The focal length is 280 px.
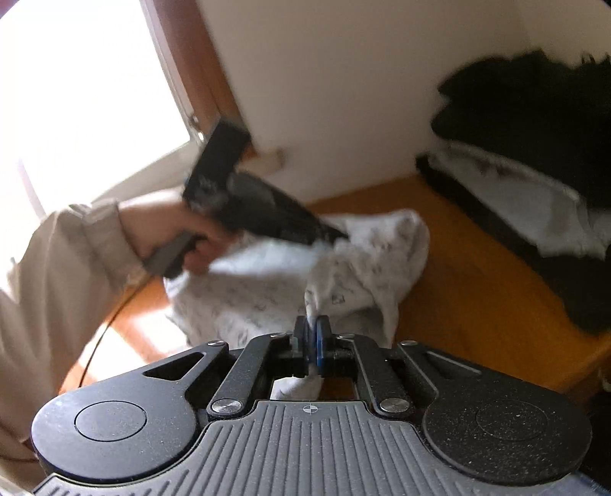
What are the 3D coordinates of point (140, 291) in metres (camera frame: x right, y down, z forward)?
(-0.300, 0.077, 0.452)

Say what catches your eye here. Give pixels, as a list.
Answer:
- bright window [76, 95]

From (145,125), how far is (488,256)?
0.666 metres

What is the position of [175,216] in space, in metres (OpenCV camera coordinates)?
(-0.119, -0.030, 0.241)

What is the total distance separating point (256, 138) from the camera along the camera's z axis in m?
0.449

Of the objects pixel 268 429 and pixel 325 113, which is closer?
pixel 268 429

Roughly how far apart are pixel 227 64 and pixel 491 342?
0.511m

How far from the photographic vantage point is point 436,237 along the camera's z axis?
1.003 feet

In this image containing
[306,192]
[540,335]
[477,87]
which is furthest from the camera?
[306,192]

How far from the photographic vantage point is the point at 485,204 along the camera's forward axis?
0.282 m

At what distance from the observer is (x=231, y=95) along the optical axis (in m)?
0.413

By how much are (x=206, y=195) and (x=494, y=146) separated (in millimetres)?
338

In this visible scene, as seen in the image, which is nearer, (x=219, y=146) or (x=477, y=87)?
(x=219, y=146)

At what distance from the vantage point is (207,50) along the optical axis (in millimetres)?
372

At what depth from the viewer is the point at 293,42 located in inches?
14.61

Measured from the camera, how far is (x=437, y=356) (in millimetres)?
75

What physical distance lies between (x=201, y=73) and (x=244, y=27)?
0.356 feet

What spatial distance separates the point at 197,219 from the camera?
244 millimetres
